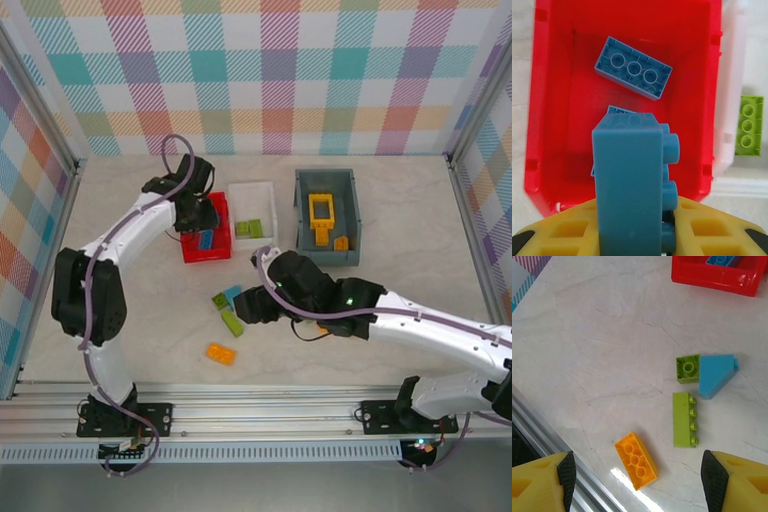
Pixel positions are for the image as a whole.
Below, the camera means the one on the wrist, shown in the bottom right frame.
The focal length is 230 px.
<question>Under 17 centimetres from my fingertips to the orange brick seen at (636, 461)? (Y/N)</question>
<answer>N</answer>
